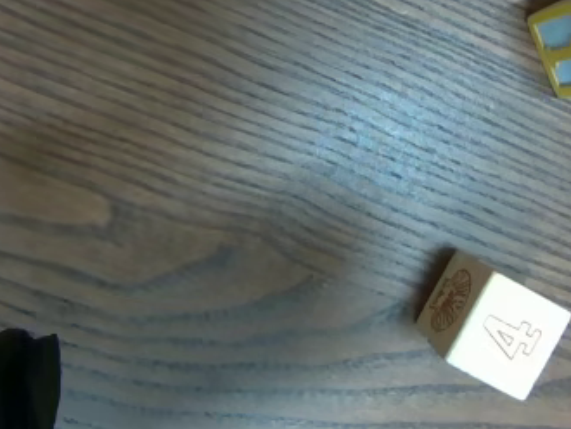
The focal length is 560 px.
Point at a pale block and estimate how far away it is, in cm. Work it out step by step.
Pixel: (492, 326)
Opposite edges: (431, 294), (547, 359)
Size in the image = √((547 - 431)² + (359 - 294)²) = 133 px
Actual size ≈ 3.9 cm
Distance = focal length · actual size / size in the image = 560 · 3.9 / 133 = 16.4 cm
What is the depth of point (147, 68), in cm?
17.3
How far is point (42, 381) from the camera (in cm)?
9.9
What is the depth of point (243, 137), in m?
0.179
